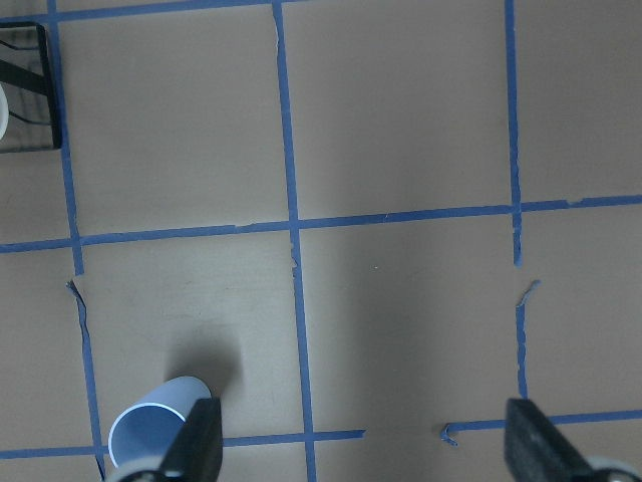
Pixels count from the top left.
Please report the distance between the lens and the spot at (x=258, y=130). 500 millimetres
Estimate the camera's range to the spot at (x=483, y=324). 512 millimetres
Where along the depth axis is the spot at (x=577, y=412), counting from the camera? 518 millimetres
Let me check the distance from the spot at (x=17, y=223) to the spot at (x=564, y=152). 601 millimetres
